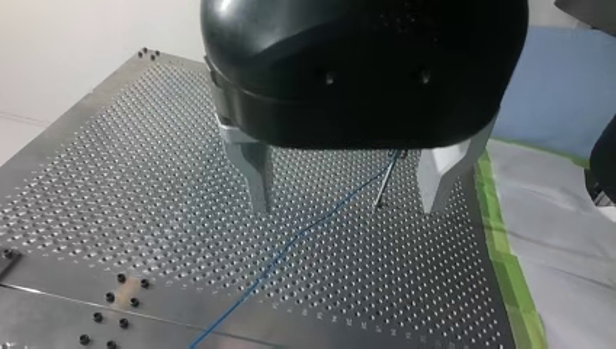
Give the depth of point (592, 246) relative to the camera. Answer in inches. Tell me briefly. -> From where the picture was taken, point (592, 246) is about 33.2 inches away.
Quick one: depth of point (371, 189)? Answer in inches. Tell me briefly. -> Point (371, 189) sits 32.3 inches from the camera.
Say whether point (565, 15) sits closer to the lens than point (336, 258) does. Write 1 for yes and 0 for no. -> 0
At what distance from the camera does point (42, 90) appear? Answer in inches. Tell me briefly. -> The estimated depth of point (42, 90) from the camera is 67.6 inches.
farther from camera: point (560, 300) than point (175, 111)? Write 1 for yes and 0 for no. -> 0
